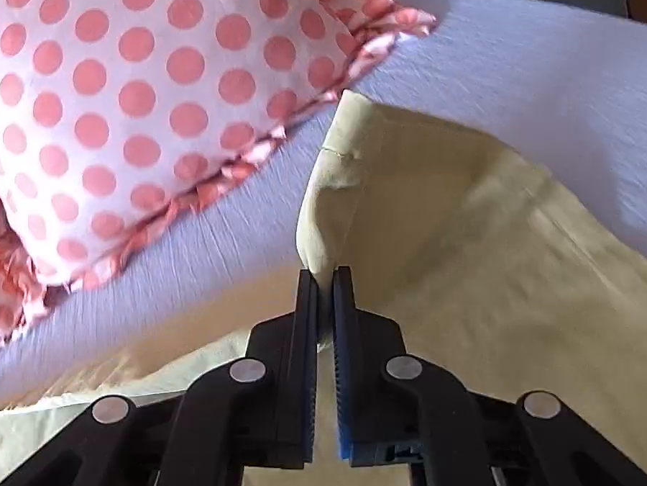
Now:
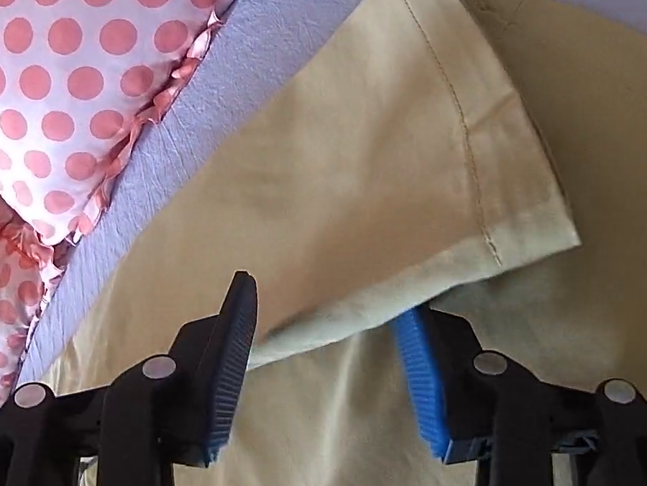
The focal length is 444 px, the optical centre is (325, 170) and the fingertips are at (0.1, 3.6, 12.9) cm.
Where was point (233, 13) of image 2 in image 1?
[301, 134]
